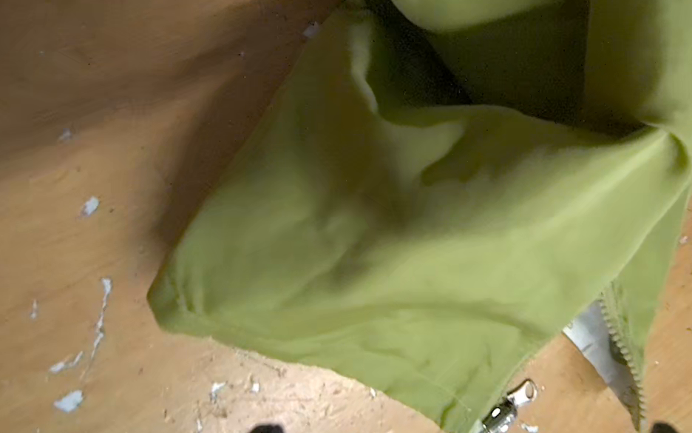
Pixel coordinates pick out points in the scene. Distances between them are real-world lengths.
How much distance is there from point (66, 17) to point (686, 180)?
0.704 ft

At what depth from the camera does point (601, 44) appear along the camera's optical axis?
0.136 meters

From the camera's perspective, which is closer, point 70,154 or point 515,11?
point 515,11

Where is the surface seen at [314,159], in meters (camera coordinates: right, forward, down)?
(-0.008, 0.165, -0.017)

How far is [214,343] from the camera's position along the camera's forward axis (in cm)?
22.8

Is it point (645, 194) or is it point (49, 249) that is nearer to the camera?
point (645, 194)

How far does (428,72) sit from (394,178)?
2.84 inches

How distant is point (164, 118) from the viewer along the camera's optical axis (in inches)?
8.23

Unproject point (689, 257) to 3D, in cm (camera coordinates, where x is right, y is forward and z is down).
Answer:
(21.1, 27.2, 2.5)

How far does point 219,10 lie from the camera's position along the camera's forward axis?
0.205 m

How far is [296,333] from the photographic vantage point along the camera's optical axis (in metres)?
0.179

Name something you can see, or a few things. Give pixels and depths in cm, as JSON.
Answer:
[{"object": "green zipper teeth", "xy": [622, 343], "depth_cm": 24.8}]

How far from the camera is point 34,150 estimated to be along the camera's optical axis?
204 millimetres

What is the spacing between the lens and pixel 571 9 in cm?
16.1

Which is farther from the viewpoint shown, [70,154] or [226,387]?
[226,387]

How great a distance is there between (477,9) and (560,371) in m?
0.194

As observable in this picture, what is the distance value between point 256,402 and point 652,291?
21.2cm

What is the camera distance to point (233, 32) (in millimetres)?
207
